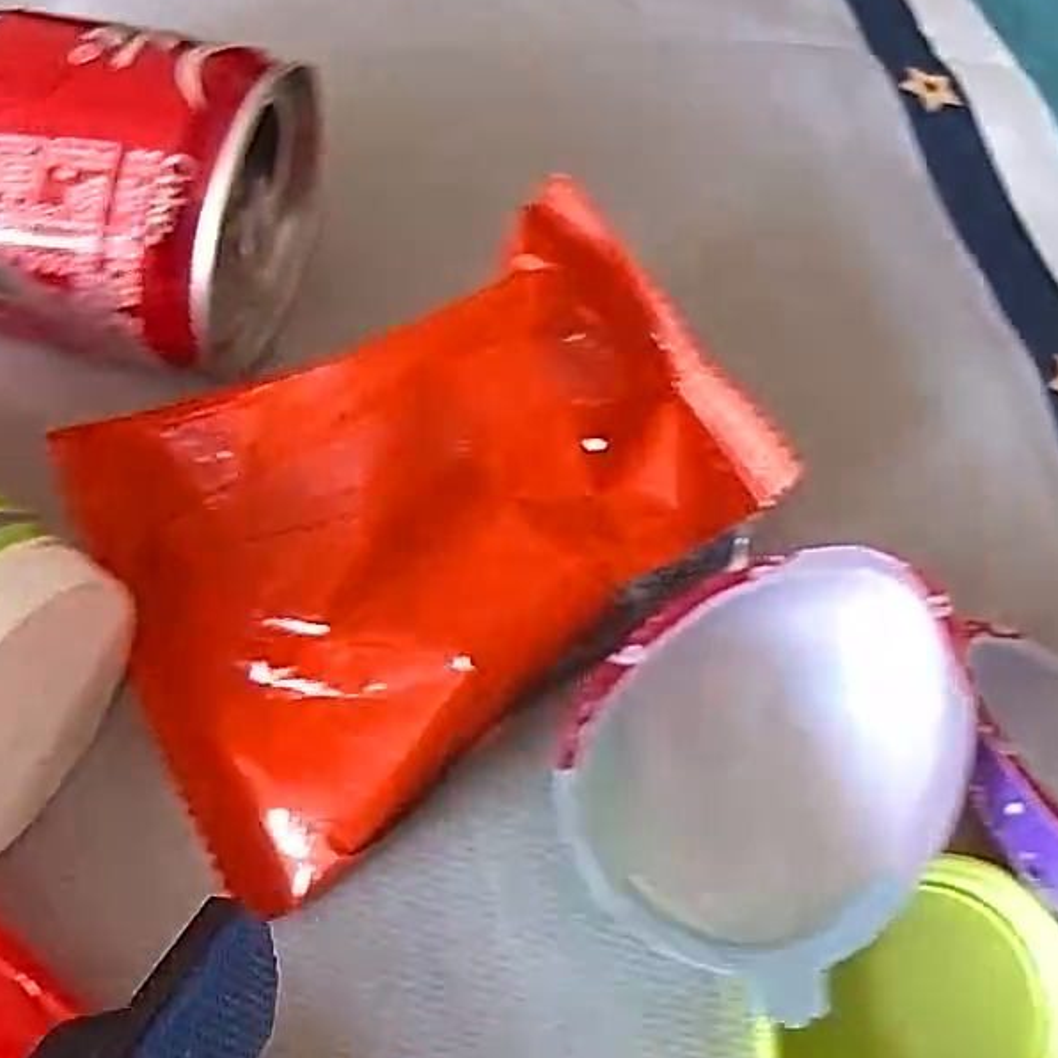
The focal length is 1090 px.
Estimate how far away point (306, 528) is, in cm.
15.4
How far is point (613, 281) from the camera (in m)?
0.175
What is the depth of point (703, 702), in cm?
16.1
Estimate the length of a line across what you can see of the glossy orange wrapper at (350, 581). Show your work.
True size ~ 10.9 cm
Opposite edges: (134, 691), (739, 384)
Size in pixels = sqrt((739 - 134)**2 + (691 - 384)**2) = 678 px
